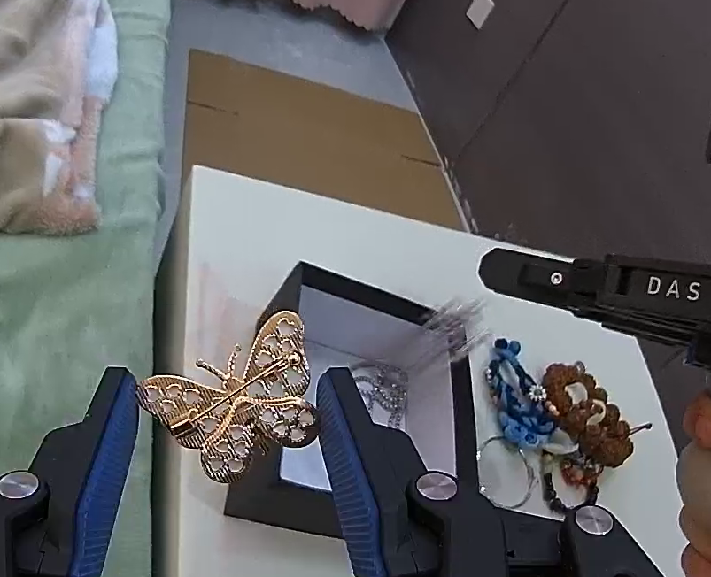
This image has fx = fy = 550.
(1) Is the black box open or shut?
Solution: The black box is open.
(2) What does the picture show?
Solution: A gripper holds a gold butterfly brooch near an open black box on a white surface, with assorted jewelry and hair accessories beside it.
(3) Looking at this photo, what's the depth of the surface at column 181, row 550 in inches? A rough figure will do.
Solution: 8 inches.
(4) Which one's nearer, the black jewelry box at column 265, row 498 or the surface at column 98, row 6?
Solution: It looks like the black jewelry box at column 265, row 498 is nearer.
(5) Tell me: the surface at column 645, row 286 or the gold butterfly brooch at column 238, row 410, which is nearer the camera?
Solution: The gold butterfly brooch at column 238, row 410 is the nearer one.
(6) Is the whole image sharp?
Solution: No, some parts are blurry
